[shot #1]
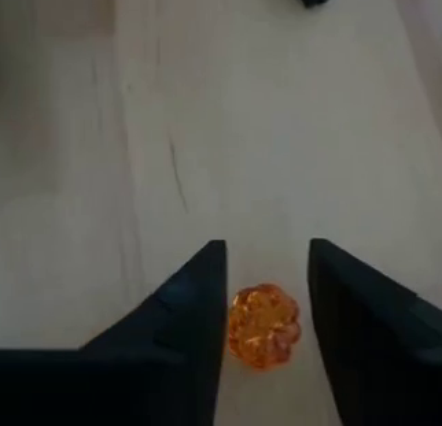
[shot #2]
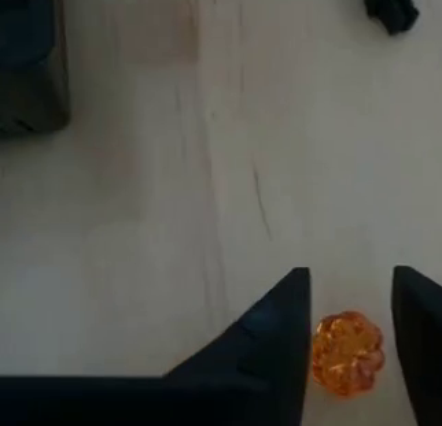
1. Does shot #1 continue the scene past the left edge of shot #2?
no
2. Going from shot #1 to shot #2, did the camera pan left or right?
left
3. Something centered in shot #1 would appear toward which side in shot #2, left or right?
right
